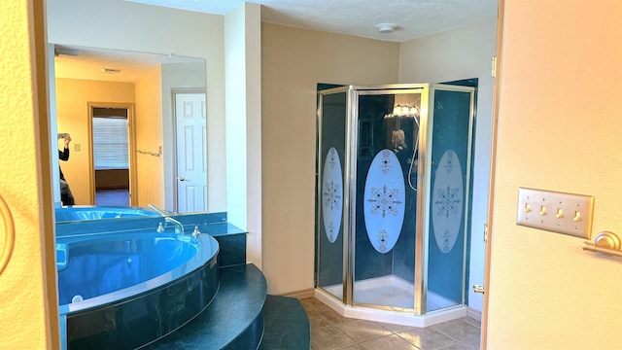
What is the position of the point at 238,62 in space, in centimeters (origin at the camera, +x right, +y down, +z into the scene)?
(-53, -82, 304)

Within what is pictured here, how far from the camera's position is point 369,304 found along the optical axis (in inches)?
135

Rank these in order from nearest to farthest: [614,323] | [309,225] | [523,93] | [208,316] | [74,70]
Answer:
1. [614,323]
2. [523,93]
3. [208,316]
4. [74,70]
5. [309,225]

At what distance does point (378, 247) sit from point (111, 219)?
2208 millimetres

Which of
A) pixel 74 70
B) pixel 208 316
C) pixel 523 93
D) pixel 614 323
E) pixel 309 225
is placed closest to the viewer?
pixel 614 323

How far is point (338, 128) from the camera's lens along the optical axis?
3627 mm

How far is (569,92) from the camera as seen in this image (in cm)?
113

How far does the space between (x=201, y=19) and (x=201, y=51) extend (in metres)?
0.23

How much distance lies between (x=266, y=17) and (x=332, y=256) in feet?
6.88

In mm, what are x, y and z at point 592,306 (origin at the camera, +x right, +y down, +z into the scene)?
(737, 345, 1088)

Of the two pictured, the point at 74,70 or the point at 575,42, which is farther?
the point at 74,70

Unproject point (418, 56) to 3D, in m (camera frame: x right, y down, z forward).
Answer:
(0.99, -1.09, 3.83)

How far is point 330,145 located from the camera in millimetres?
3680

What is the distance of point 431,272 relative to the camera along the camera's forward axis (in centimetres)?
339

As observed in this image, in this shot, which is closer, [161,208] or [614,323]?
[614,323]

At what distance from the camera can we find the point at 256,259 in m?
3.19

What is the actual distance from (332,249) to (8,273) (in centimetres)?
333

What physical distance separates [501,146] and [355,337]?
2.15 m

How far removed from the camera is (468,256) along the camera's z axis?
3418 millimetres

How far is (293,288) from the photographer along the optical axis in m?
3.70

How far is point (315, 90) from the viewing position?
364 centimetres

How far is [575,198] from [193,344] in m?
1.74

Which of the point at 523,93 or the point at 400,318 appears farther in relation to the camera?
the point at 400,318
